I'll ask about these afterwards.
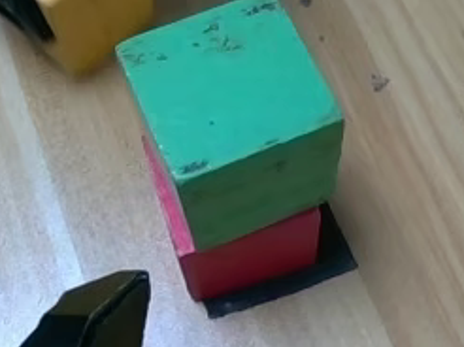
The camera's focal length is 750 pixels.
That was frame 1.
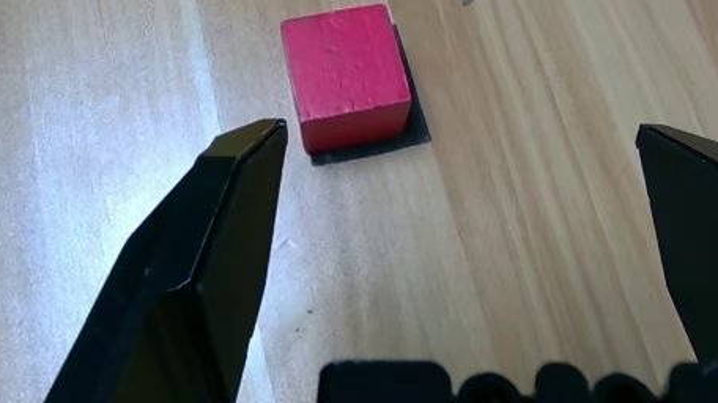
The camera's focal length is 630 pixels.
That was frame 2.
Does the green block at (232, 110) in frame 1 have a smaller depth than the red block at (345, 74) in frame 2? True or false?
True.
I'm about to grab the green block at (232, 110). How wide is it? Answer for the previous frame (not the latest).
Roughly 1.5 in.
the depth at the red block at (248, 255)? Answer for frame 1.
Roughly 8.1 in.
